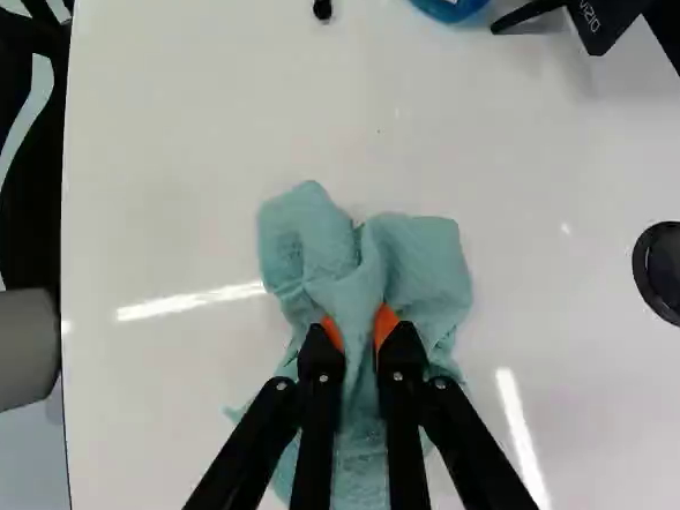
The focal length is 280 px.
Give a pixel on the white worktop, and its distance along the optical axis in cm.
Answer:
(162, 154), 25.9 cm

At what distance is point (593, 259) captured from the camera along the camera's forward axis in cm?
20.9

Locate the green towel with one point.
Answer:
[427,263]

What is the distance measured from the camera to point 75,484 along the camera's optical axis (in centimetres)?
19.6

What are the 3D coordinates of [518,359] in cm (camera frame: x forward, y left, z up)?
(19.5, -13.5, -7.9)

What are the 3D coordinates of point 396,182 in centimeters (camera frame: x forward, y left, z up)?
(23.7, -4.9, 6.2)

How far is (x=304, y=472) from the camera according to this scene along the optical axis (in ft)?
0.29

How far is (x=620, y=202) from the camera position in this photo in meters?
0.22

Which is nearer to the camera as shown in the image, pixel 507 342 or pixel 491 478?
pixel 491 478

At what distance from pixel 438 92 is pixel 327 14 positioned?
0.14 metres

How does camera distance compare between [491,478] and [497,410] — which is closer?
[491,478]

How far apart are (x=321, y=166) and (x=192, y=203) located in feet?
0.38

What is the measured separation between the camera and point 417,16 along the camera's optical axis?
0.28 metres

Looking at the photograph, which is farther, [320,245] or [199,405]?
[199,405]

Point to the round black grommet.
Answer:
(678,275)

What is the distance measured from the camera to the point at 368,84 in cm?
26.4

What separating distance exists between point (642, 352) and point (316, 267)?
256 millimetres

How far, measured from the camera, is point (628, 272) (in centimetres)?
20.5

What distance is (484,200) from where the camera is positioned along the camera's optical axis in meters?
0.23

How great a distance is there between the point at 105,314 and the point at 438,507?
286 millimetres
